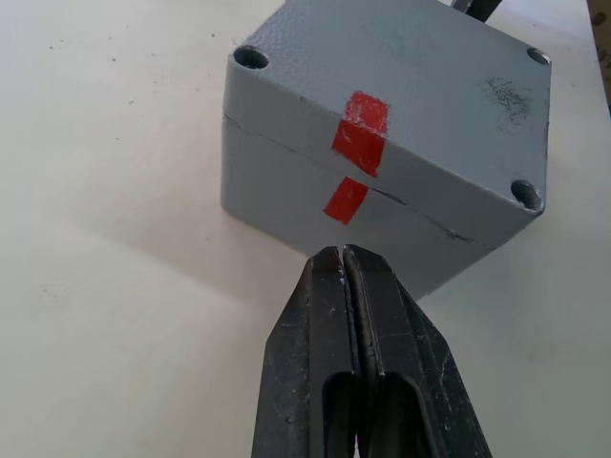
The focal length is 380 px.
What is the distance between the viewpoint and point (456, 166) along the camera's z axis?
81mm

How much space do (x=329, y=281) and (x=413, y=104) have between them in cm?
4.7

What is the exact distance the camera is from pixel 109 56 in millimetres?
157

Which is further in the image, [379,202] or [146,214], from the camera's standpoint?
[146,214]

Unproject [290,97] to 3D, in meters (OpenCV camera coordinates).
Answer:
(-0.003, -0.028, 0.082)

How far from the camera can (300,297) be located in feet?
0.247

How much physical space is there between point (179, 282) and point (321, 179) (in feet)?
0.180

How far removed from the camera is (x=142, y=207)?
12.5cm

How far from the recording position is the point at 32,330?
3.93 inches

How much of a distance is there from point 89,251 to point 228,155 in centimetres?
5.4

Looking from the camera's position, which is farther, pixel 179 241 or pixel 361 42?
pixel 179 241

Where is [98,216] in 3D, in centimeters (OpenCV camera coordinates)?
(-6.6, -0.4, 12.0)

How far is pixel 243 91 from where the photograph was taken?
0.277ft

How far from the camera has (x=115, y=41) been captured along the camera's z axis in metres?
0.162

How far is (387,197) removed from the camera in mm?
93

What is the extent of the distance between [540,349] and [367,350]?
0.348 feet

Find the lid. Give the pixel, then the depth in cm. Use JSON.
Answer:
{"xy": [401, 85], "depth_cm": 9.2}

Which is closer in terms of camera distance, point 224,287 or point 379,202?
point 379,202
